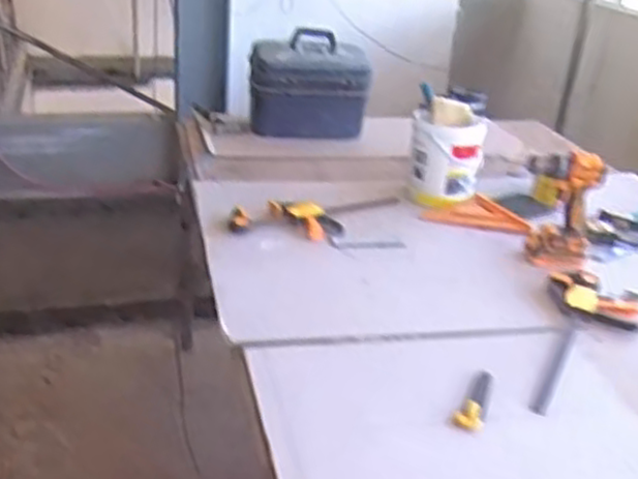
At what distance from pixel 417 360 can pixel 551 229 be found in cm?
57.3

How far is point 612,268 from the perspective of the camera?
5.228ft

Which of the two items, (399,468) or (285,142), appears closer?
(399,468)

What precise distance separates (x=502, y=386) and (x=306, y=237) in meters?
0.563

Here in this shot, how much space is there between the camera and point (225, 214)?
1.640 m

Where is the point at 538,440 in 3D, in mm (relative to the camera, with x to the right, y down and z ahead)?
(310, 284, 1090)

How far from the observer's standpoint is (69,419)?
2264 mm

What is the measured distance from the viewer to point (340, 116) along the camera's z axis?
219.9 cm

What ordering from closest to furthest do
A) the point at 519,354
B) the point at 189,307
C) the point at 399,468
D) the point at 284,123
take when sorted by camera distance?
1. the point at 399,468
2. the point at 519,354
3. the point at 284,123
4. the point at 189,307

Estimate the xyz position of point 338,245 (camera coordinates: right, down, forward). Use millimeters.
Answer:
(41, 13, 1588)

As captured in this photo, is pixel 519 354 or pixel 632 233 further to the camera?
pixel 632 233

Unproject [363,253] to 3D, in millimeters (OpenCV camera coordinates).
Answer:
(92, 30, 1568)

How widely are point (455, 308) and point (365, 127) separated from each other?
99.1 centimetres

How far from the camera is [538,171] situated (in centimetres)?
150.5

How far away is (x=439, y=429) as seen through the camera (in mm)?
1098

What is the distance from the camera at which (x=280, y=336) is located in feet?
4.225

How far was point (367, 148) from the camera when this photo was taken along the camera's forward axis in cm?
219.7

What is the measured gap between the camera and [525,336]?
132.0 cm

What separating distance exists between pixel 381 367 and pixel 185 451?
3.676 ft

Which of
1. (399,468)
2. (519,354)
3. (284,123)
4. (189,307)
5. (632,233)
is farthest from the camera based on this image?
(189,307)

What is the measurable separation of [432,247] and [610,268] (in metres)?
0.367

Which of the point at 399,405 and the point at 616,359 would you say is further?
the point at 616,359

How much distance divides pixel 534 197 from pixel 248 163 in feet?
2.485
